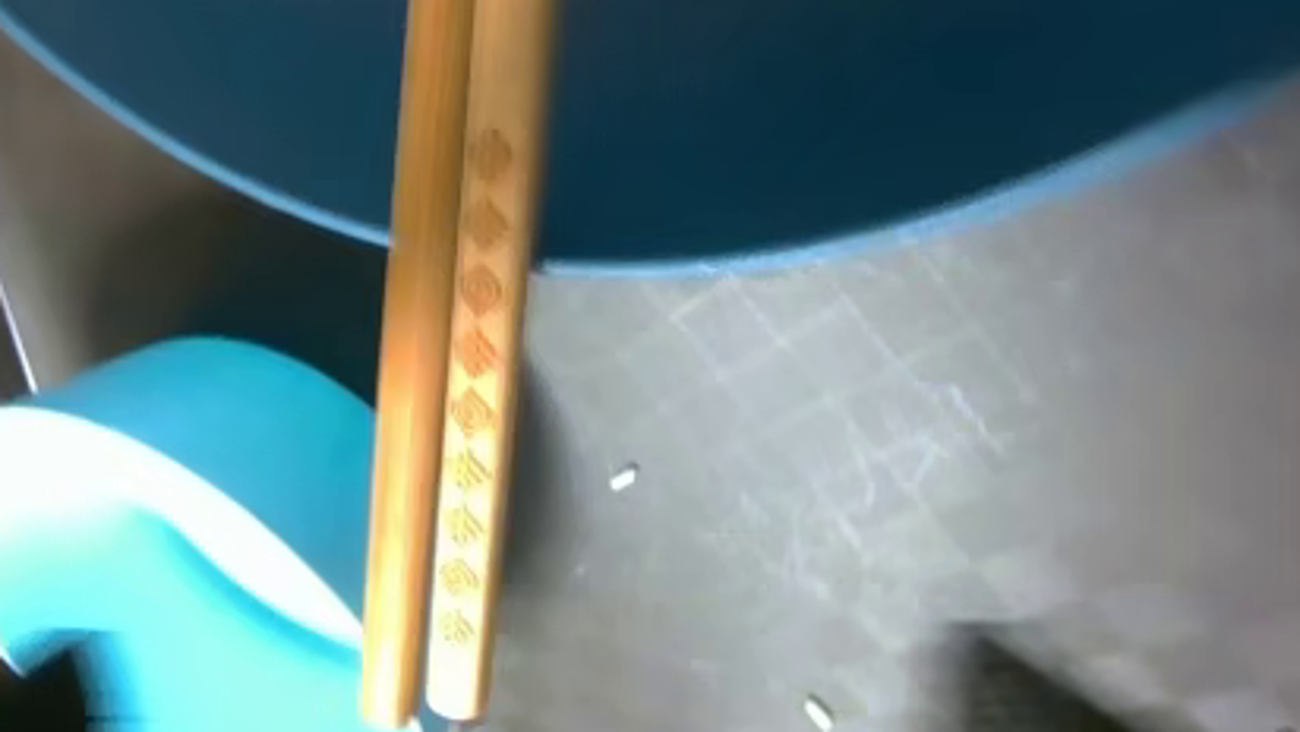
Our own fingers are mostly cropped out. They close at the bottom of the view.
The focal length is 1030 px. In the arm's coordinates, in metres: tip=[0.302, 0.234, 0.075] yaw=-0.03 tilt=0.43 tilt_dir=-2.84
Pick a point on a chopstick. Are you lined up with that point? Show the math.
Chopstick: at (455, 358)
Going straight down, the gripper lands at: (724, 297)
Error right in the picture ≈ -0.017 m
Error up in the picture ≈ 0.020 m (measured parallel to the ground, though from here the point appears below the landing spot)
Picture right, in the arm's axes = (cos(yaw), sin(yaw)) = (cos(-0.03), sin(-0.03)) = (1.000, -0.030)
Picture up, in the arm's axes = (-sin(yaw), cos(yaw)) = (0.030, 1.000)
Move = error right × picture right + error up × picture up = -0.017 × (1.000, -0.030) + 0.020 × (0.030, 1.000) = (-0.016, 0.021) m
New position = tip + move = (0.302, 0.234) + (-0.016, 0.021) = (0.286, 0.255) m
Distance to move = √((-0.016)² + 0.021²) = 0.026 m
Lined up (within 0.02 m)? 0.026 ≥ 0.02, so no
